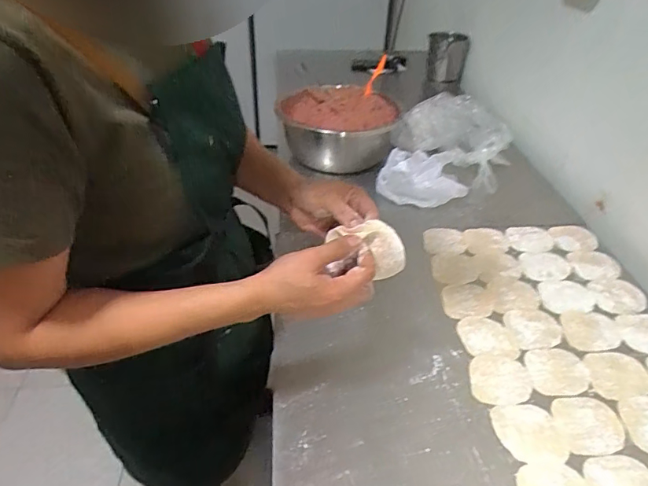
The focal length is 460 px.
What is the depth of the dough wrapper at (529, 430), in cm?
55.2
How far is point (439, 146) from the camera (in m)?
0.942
